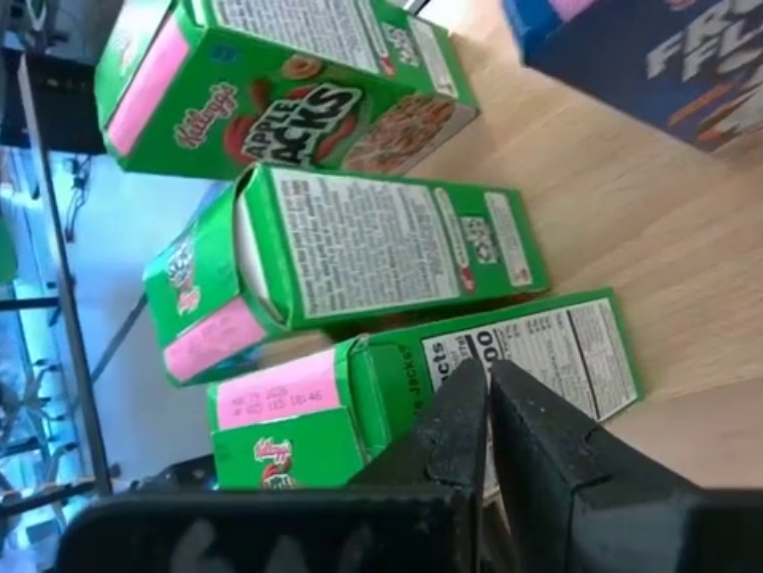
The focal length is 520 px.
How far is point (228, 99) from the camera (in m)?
0.157
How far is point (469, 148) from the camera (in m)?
0.225
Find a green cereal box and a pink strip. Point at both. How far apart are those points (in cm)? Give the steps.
Green cereal box: at (302, 85), depth ≈ 16.3 cm
Pink strip: at (285, 390), depth ≈ 11.5 cm
Difference across the image ≈ 8.8 cm
Depth difference = 16.3 - 11.5 = 4.8 cm
Straight-line distance = √(difference across the image² + depth difference²) = √(8.8² + 4.8²) = 10.0 cm
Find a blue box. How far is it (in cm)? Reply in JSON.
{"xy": [724, 70], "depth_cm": 9.5}
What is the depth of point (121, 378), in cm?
283.7
